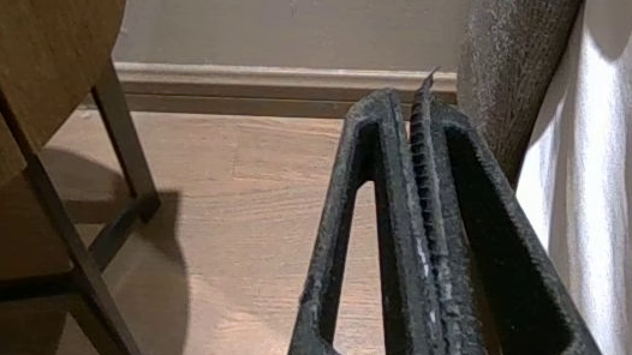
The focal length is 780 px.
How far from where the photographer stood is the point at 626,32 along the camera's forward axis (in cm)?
35.5

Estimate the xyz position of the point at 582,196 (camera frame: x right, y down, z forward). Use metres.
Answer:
(0.133, 0.009, 0.385)

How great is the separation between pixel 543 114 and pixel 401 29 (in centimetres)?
37.7

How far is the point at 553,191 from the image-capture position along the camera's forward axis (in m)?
0.478

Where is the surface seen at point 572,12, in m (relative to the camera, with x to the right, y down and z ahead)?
(0.150, -0.097, 0.445)

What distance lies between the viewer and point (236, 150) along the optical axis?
1.044 m

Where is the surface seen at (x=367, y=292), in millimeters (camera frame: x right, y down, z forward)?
(57, 127, 872)

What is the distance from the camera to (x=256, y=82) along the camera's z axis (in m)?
1.012

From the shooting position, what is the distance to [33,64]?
1.368 feet

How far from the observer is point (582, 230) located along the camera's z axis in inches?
15.02

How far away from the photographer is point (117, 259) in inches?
37.58

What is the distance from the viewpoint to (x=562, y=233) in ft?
1.389

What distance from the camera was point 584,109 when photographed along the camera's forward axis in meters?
0.396
